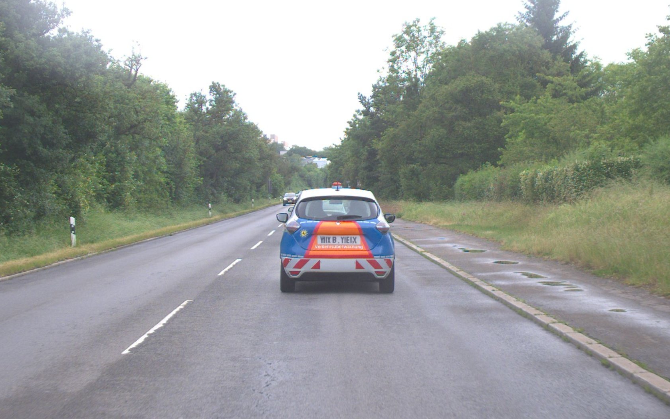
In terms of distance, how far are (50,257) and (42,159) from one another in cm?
1215

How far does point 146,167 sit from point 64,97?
3022 cm

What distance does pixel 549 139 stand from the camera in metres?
68.8

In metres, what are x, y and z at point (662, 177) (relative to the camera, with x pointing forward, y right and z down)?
(42.27, 10.12, -0.98)

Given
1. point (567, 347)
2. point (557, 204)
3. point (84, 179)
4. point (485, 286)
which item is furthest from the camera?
point (84, 179)

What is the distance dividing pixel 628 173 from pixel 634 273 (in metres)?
26.4

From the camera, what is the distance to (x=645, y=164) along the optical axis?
1823 inches

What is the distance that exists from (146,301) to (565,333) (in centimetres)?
710

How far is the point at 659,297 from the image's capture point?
58.6 ft

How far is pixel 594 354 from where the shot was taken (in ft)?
41.8

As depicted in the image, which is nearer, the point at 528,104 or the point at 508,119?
the point at 528,104

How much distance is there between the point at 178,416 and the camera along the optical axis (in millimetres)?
9312

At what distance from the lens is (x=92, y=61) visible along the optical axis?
4404 centimetres

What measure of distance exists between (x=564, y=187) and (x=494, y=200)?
1835 centimetres

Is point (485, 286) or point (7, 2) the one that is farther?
point (7, 2)

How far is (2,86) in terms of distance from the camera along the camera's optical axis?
39.2m

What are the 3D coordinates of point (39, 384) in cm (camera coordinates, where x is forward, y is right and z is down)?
(1111, -240, 142)

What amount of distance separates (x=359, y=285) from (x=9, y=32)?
77.0 feet

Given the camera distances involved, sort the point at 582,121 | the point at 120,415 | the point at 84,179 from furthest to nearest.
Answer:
the point at 582,121 → the point at 84,179 → the point at 120,415

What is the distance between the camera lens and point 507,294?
64.5ft

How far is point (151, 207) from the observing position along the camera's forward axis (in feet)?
247

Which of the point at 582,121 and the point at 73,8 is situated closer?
the point at 73,8

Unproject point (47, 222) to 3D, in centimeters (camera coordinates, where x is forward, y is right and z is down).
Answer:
(4354, -916, 42)
